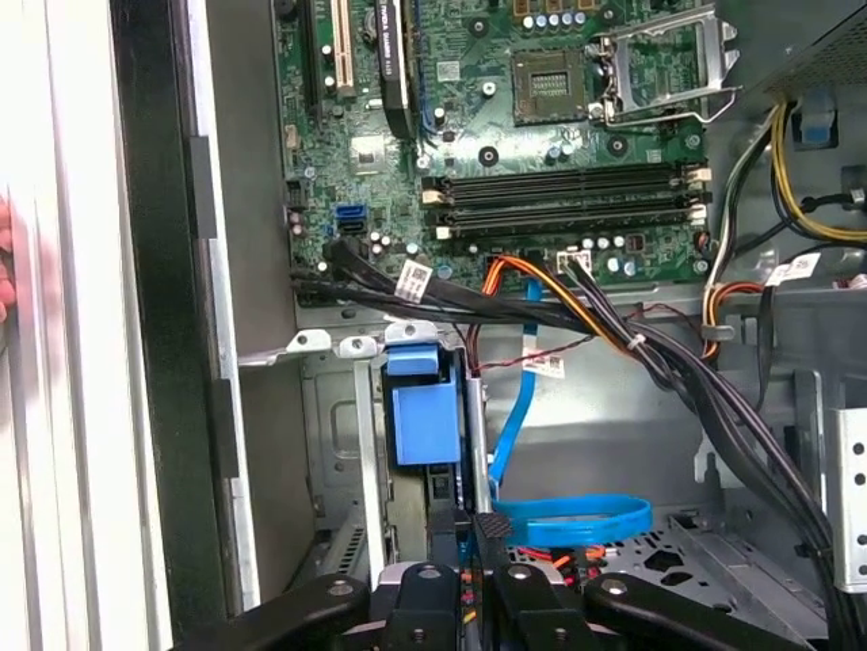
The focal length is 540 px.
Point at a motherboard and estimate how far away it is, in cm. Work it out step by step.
Pixel: (453, 141)
Endpoints: (283, 143), (703, 143)
Apparent size = 703 − 283 = 420 px
True size ≈ 24.3 cm
Depth = focal length × true size ÷ apparent size = 540 × 24.3 ÷ 420 = 31.2 cm
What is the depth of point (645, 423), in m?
0.335
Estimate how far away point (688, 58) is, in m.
0.305
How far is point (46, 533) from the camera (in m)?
0.350
